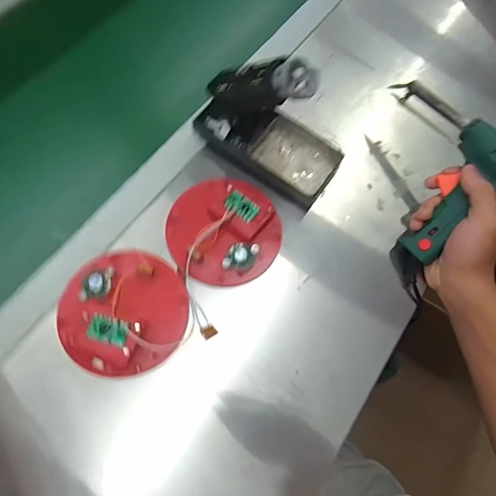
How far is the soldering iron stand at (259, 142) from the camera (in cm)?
41.0
